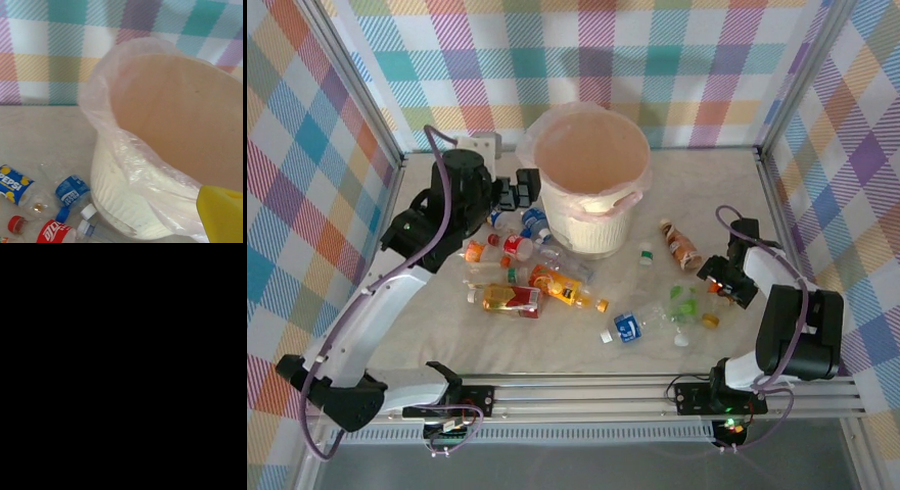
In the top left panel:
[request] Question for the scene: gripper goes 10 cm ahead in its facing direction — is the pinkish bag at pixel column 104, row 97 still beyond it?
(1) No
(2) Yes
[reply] 2
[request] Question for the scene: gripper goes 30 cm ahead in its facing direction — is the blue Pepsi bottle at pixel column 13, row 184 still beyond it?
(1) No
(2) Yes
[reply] 1
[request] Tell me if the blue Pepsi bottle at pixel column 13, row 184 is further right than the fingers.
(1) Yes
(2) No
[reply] 2
